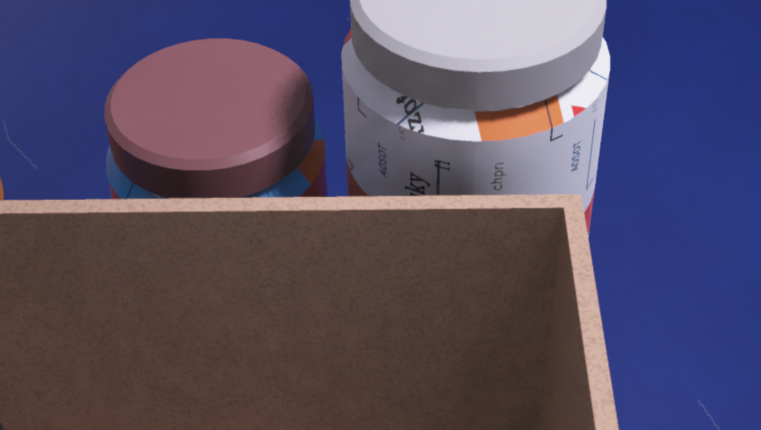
How far does the camera sit from point [381, 285] in centimetres? 32.0 cm, roughly.
Compute the depth of point [208, 130] in camera coordinates. Measure in centimetres. It's about 34.9 cm away.
How far off is point [457, 424] from whoever took this picture in centimetres? Approximately 35.6 cm.
What depth would a depth sensor at the camera report for point [427, 118] in centimetres? About 31.1 cm.
Nearer to camera: point [508, 19], or point [21, 65]? Point [508, 19] is nearer the lens.
How far into the scene is point [240, 236], counting from the camera in centimetres? Around 30.8 cm.
